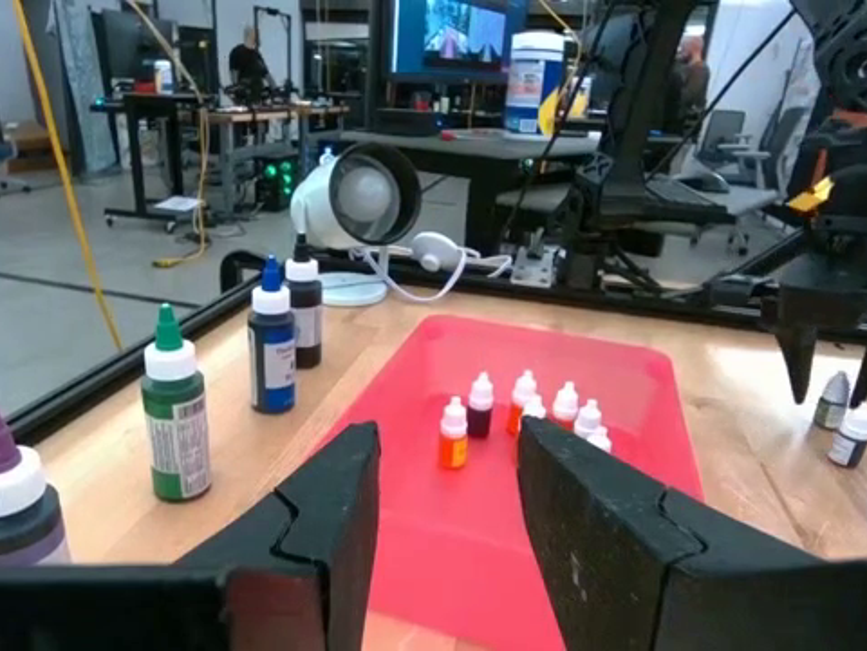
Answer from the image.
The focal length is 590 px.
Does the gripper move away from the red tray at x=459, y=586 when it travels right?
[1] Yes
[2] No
2
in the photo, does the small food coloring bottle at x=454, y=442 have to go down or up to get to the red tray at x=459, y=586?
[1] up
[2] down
2
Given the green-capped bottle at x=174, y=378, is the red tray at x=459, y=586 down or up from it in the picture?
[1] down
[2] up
1
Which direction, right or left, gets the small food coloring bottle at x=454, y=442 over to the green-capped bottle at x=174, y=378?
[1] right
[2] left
2
